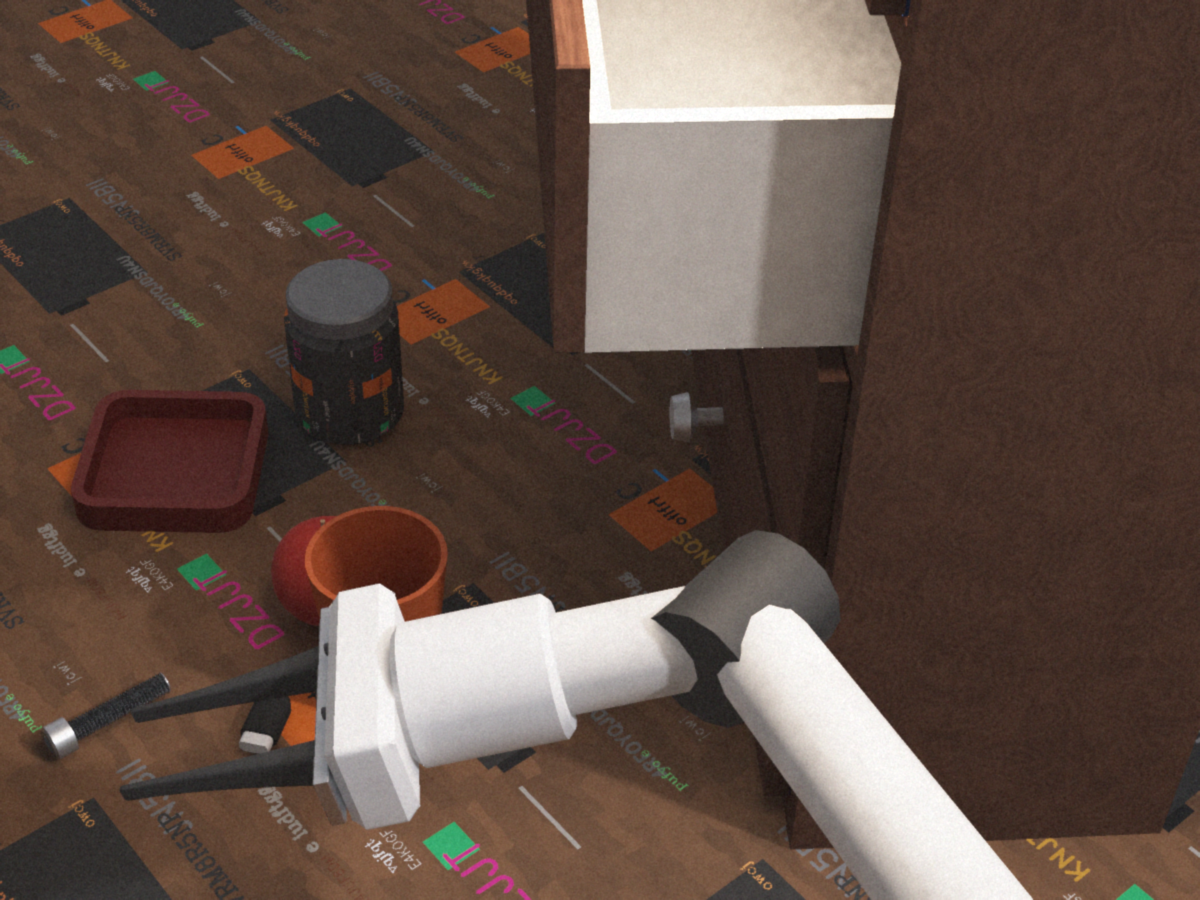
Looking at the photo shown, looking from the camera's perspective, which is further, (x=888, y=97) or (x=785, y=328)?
(x=888, y=97)

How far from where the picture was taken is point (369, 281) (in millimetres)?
1082

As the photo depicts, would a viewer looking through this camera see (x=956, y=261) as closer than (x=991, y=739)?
Yes

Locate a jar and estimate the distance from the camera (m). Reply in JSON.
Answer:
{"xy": [344, 351], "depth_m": 1.065}

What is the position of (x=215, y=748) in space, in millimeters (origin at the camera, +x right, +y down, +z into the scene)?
(-197, 153, 951)

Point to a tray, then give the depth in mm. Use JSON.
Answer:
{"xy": [171, 461], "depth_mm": 1103}

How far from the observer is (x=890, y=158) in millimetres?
651

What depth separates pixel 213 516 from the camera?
1.056 meters

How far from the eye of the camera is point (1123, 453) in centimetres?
74.4

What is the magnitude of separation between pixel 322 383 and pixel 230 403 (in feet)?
0.243

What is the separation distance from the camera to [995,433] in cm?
73.2

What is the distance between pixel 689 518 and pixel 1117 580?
33.3cm

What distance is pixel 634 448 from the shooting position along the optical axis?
1125 mm

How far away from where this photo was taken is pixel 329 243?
4.169 ft

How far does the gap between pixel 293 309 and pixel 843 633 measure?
0.413m

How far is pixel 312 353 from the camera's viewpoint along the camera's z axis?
1.070 metres

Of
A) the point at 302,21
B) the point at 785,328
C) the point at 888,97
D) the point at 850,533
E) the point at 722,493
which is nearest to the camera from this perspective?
the point at 785,328

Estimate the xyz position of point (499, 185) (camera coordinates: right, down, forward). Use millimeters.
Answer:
(-72, -189, 1326)

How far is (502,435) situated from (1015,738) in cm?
39.4
